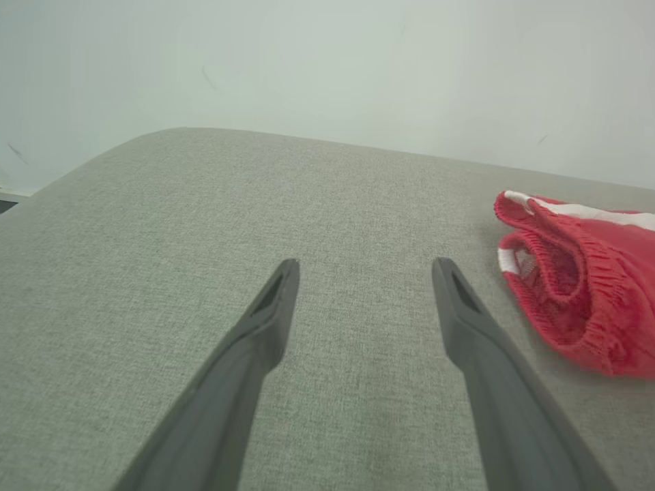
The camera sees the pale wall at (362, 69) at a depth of 537mm.
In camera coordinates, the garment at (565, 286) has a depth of 181mm.
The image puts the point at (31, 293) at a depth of 214mm.
